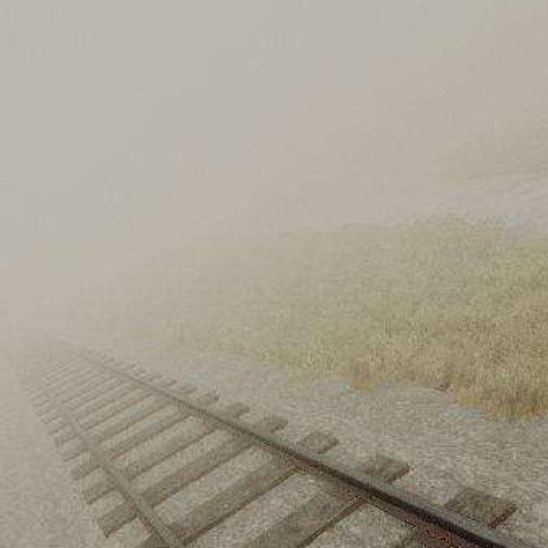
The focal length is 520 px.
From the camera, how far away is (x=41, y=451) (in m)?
8.56

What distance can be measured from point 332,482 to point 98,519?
2749 millimetres

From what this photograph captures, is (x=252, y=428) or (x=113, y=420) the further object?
(x=113, y=420)

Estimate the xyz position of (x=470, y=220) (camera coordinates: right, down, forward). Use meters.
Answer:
(6.00, -1.44, 17.79)

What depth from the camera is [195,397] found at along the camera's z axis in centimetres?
834

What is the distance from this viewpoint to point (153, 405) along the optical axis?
8.53m

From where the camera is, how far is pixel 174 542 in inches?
162

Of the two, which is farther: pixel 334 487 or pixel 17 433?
pixel 17 433

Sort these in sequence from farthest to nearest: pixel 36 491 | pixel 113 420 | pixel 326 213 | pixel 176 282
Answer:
pixel 326 213
pixel 176 282
pixel 113 420
pixel 36 491

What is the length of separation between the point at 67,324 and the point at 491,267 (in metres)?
23.8

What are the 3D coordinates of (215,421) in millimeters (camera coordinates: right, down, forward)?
(-804, 2033, 6816)

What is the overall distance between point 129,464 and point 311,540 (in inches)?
135

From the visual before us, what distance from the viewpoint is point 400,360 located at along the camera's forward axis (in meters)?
7.90

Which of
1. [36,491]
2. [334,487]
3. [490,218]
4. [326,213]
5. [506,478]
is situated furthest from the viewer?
[326,213]

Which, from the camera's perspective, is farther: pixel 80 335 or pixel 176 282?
pixel 176 282

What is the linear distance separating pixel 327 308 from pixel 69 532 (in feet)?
26.2

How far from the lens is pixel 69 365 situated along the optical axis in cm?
1579

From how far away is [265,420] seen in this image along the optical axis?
6.38 meters

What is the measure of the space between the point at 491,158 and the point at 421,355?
22.5 meters
